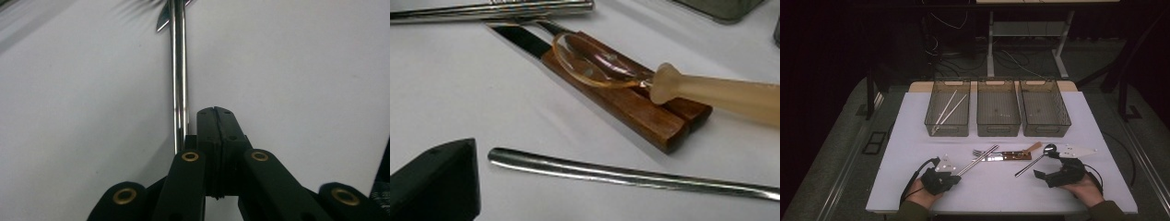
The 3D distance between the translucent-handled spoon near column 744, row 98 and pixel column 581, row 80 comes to 0.075 meters.
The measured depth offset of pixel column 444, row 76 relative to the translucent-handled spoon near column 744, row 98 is 0.074 meters.
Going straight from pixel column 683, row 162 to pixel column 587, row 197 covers 0.044 meters.
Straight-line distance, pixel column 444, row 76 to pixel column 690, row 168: 0.158 meters.
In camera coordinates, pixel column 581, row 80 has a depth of 0.164 meters.
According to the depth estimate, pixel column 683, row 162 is 0.142 meters from the camera.
